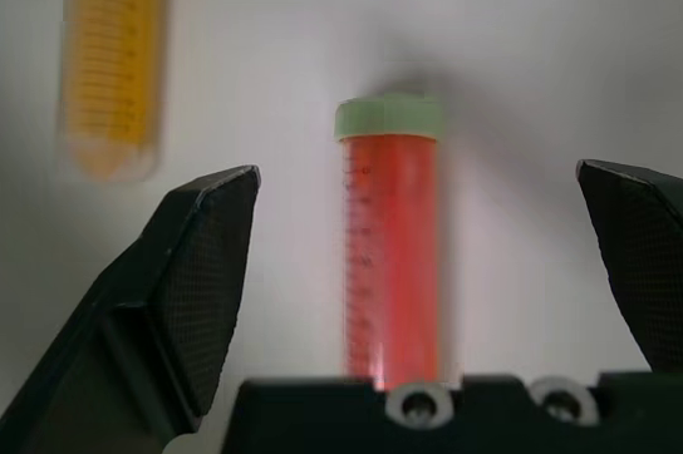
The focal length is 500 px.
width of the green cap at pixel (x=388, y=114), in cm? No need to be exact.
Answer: Roughly 1cm.
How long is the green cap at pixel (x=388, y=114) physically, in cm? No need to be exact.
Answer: Roughly 3cm.
